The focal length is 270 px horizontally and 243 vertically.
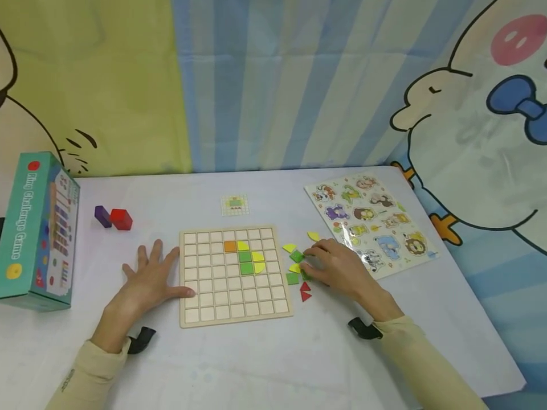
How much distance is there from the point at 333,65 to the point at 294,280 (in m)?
0.49

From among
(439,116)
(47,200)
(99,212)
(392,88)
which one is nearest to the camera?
(47,200)

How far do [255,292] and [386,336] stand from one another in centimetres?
24.2

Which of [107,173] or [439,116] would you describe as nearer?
[107,173]

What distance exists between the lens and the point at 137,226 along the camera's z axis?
22.71 inches

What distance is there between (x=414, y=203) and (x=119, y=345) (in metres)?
0.76

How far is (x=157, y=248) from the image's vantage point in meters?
0.53

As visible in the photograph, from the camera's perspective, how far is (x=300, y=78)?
53.9 cm

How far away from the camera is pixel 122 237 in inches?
21.90

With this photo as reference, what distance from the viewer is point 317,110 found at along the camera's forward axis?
623mm

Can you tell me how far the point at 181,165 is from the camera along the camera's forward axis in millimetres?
676

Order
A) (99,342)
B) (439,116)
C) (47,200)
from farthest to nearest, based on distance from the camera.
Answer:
(439,116), (47,200), (99,342)

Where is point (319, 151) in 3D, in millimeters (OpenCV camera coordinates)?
(119, -158, 731)

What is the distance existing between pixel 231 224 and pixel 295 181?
233mm

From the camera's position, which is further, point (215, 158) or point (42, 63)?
point (215, 158)

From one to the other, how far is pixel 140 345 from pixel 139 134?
0.47 meters

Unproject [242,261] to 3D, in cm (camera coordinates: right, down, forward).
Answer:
(-6.8, 13.7, 57.9)

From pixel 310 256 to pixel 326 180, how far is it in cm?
27.2

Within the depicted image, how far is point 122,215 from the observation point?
1.770ft

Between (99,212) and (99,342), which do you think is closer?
(99,342)

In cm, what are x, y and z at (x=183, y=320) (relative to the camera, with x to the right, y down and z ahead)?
(-17.1, 24.3, 48.9)

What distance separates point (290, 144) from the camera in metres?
0.70

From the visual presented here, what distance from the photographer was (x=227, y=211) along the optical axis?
64.6 centimetres
